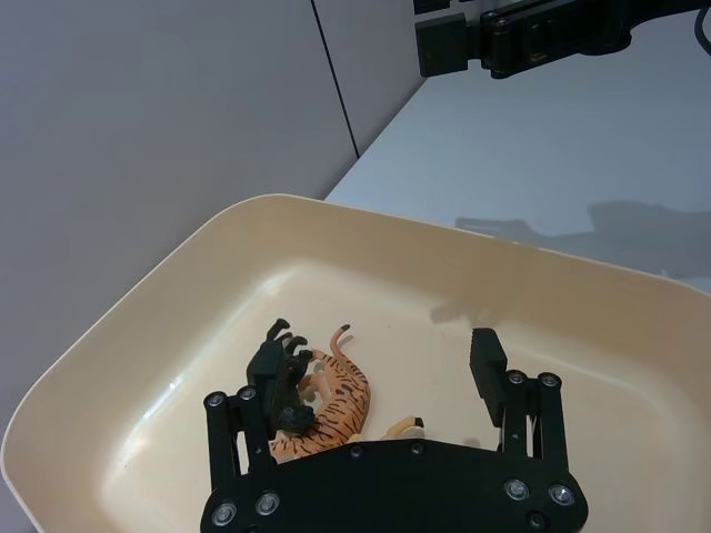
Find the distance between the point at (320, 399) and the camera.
27.2 cm.

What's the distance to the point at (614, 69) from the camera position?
52.4 cm.

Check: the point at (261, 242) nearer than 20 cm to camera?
No.

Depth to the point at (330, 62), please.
43.5 cm.

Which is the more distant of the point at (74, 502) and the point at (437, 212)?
The point at (437, 212).

